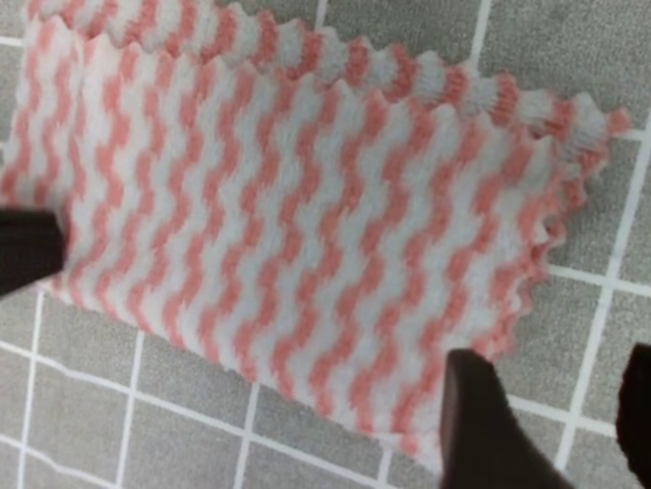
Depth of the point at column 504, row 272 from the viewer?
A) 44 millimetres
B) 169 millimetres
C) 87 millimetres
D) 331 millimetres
B
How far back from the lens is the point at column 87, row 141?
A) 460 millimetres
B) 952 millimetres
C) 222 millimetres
C
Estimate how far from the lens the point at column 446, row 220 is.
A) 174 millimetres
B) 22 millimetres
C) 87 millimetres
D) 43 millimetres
A
